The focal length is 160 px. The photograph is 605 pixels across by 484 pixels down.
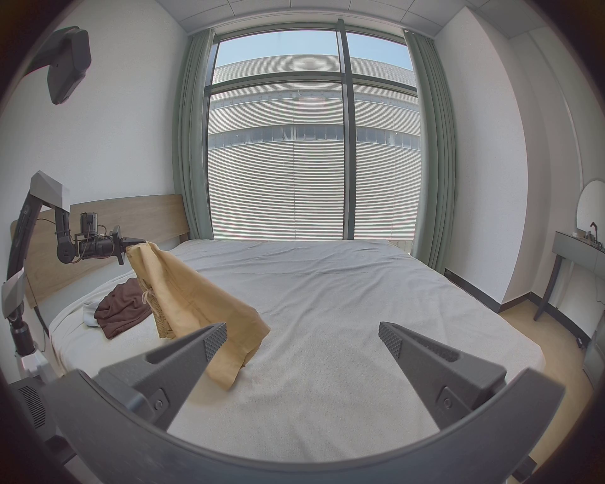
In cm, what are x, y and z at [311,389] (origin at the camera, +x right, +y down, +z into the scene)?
(2.0, 31.5, 27.3)

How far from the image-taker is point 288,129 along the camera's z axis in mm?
1384

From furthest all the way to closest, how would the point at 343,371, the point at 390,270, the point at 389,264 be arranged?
1. the point at 389,264
2. the point at 390,270
3. the point at 343,371

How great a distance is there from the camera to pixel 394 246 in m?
1.260

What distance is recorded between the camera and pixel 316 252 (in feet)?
3.803

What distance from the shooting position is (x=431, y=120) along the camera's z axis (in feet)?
3.519

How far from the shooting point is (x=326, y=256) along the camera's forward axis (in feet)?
3.562

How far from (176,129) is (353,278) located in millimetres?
2024

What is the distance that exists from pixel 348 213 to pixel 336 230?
0.779ft

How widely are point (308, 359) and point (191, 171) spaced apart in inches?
66.83

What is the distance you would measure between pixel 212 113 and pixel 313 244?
1.732 m

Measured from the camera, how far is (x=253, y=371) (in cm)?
31.8

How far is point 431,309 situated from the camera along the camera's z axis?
0.479m

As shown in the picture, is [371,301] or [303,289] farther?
[303,289]

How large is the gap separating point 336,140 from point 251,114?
0.888 meters

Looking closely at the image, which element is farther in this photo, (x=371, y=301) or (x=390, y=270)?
(x=390, y=270)

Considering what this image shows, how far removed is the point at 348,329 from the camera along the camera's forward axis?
44.5 cm

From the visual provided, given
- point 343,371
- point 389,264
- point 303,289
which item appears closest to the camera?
point 343,371

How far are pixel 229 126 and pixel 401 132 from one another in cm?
172.4

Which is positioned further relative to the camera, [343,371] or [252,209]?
[252,209]

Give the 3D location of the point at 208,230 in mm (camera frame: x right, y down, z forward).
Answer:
(-936, -117, 1494)

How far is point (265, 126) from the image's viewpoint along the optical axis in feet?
4.495

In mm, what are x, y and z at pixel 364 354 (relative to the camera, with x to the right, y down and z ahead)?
(157, 287, 349)
